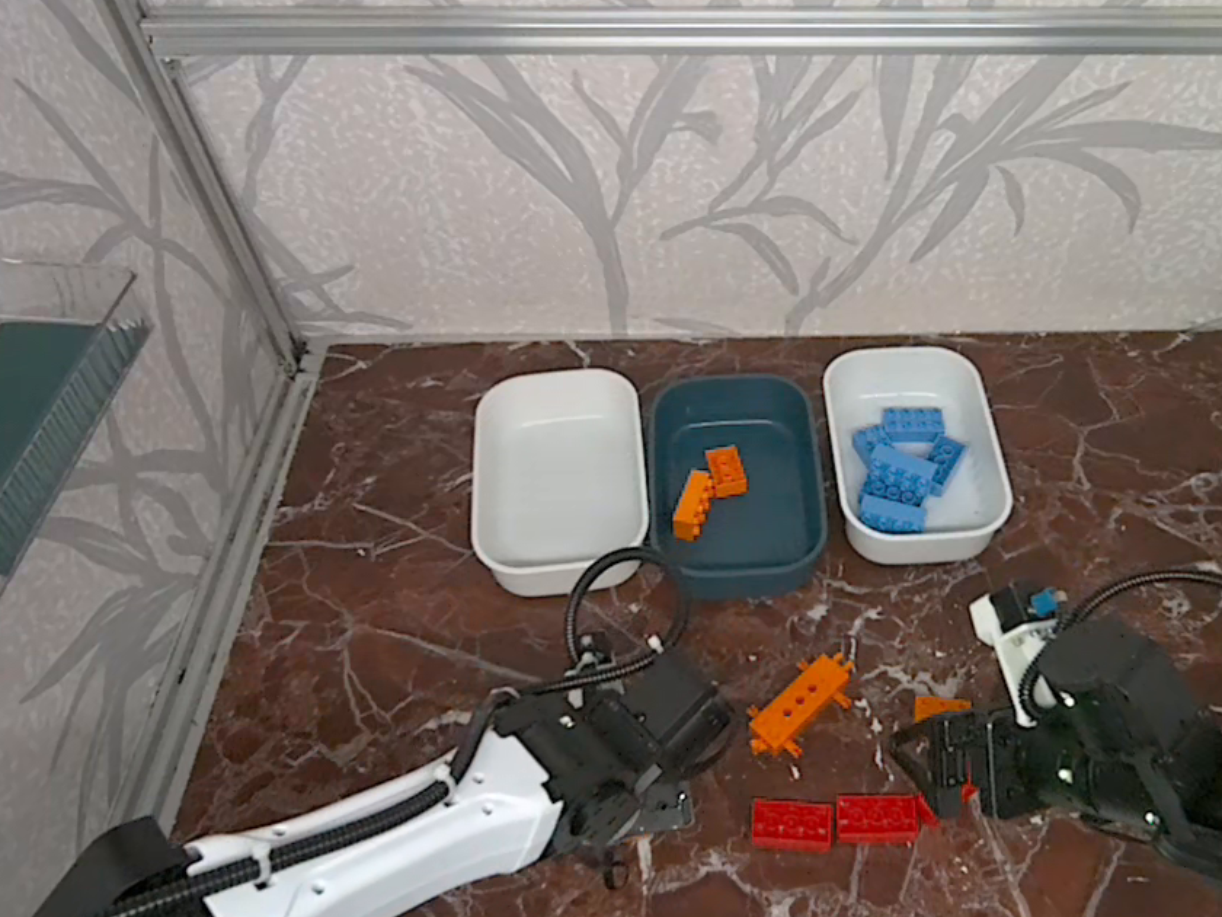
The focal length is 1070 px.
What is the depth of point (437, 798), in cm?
53.1
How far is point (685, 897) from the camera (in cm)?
84.7
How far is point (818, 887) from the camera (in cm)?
84.9
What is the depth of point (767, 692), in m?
0.957
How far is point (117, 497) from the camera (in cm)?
96.2
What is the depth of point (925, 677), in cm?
96.9
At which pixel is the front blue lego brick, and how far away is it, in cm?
(943, 451), 110.4 cm
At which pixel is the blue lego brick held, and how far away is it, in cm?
(915, 425), 113.1 cm
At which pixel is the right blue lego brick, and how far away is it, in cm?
(876, 449), 108.1 cm
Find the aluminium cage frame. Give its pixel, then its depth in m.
(154, 38), 0.947 m
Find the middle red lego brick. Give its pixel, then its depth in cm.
(870, 820), 87.0 cm
